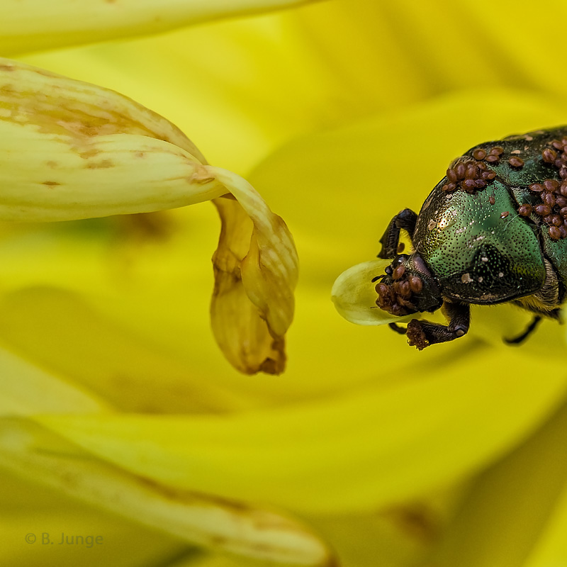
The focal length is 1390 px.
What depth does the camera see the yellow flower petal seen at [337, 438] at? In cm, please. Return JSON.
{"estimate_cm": 7.8}
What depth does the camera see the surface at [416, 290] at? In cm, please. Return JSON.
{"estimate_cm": 6.6}
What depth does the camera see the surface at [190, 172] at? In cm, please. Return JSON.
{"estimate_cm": 6.2}
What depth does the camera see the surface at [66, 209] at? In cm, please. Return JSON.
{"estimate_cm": 6.4}
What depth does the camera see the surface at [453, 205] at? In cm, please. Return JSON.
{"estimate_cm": 6.6}
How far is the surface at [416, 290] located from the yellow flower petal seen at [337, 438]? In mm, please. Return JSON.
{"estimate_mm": 15}
